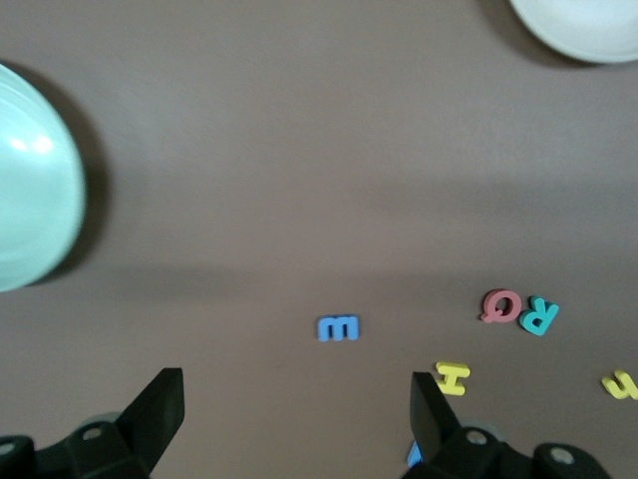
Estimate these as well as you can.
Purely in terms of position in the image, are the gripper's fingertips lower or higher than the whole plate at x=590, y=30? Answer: Lower.
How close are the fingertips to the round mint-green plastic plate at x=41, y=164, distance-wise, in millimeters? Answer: 312 mm.
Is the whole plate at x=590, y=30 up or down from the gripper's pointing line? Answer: Up.
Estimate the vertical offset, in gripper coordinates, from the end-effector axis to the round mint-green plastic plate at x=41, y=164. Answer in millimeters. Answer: Up by 116 mm.
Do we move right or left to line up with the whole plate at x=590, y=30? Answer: Right.
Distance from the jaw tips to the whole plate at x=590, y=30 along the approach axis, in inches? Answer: 6.6 in.
